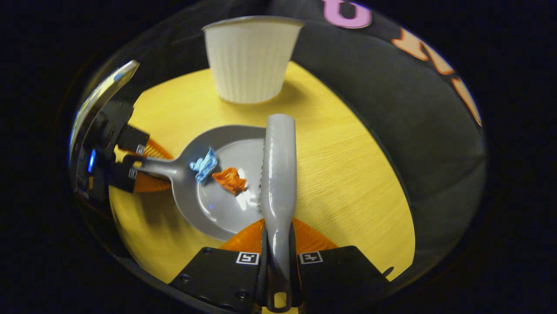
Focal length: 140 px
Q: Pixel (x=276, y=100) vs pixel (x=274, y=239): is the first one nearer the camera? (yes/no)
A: No
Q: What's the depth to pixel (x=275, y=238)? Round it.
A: About 9 cm
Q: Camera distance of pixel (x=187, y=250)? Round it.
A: About 16 cm
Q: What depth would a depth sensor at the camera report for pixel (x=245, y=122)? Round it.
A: About 28 cm
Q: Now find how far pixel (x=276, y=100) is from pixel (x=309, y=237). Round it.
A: About 33 cm
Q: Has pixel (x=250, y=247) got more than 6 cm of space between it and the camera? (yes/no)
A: Yes
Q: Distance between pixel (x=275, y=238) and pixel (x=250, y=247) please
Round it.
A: About 2 cm
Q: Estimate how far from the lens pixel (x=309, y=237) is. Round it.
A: About 9 cm
